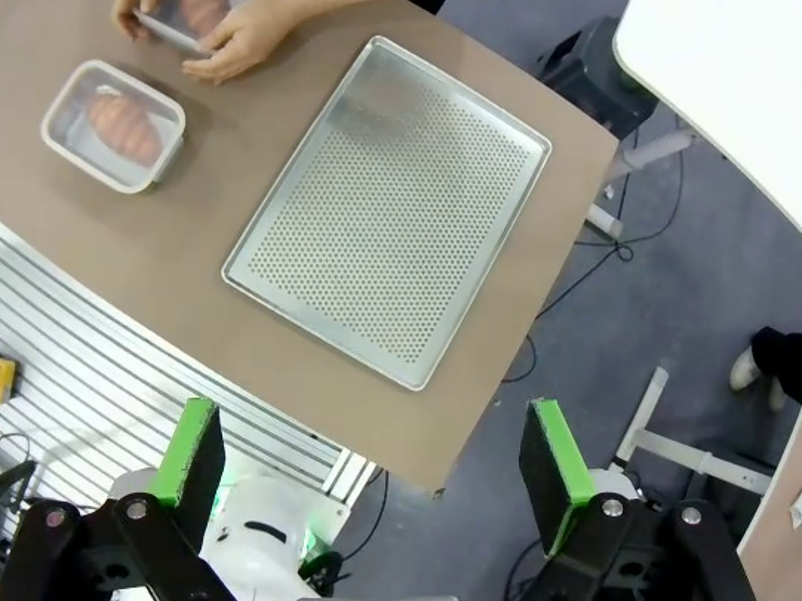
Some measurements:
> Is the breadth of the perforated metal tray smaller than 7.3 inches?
nope
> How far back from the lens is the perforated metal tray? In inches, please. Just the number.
28.3
